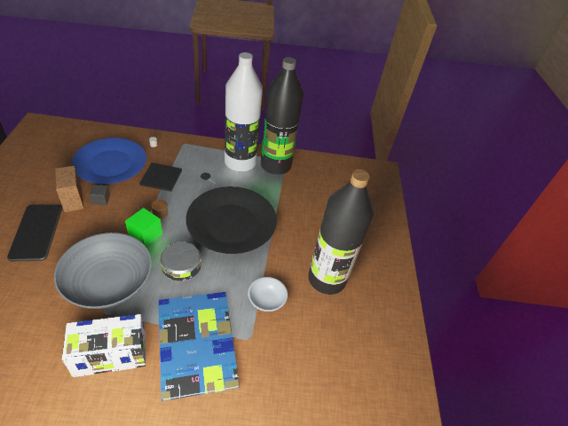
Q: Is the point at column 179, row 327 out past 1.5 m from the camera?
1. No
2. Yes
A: 1. No
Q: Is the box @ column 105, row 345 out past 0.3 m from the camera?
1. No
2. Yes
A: 2. Yes
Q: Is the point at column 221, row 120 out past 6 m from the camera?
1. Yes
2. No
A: 2. No
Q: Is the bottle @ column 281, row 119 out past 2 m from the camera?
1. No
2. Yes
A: 1. No
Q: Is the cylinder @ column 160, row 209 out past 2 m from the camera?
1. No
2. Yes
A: 1. No
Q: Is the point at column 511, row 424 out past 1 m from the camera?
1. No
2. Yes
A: 2. Yes
